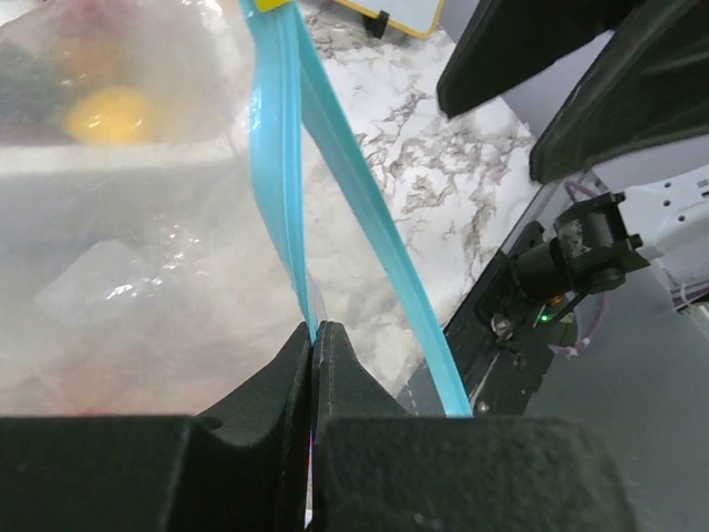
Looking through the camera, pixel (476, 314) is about 524 millimetres away.
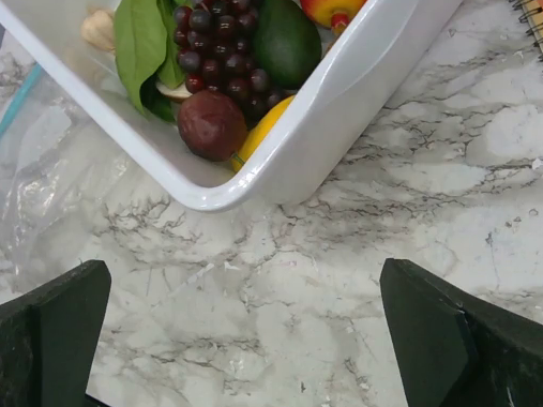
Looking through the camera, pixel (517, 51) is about 369 millimetres away.
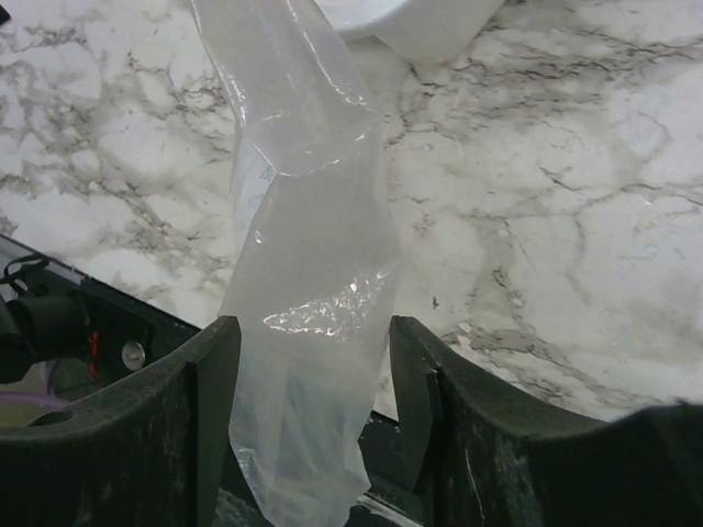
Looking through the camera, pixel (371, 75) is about 341 millimetres away.
